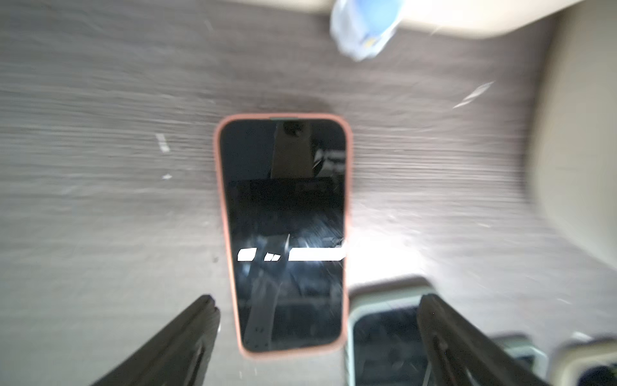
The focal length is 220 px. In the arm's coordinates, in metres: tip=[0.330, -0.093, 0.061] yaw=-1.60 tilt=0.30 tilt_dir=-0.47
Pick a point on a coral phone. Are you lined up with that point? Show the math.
Coral phone: at (283, 216)
Where the gripper would land: (305, 259)
Gap right in the image: about -0.013 m
Gap up in the image: about 0.028 m
Image right, in the arm's axes = (cos(yaw), sin(yaw)) = (cos(-1.60), sin(-1.60)) = (-0.029, -1.000)
Image up, in the arm's axes = (-sin(yaw), cos(yaw)) = (1.000, -0.029)
Move = gap right * image right + gap up * image up = -0.013 * (-0.029, -1.000) + 0.028 * (1.000, -0.029) = (0.028, 0.012) m
Goal = tip + move = (0.330, -0.093) + (0.028, 0.012) = (0.358, -0.081) m
Distance to move = sqrt(0.028^2 + 0.012^2) = 0.030 m
Lined up (within 0.02 m)? 0.030 >= 0.02, so no
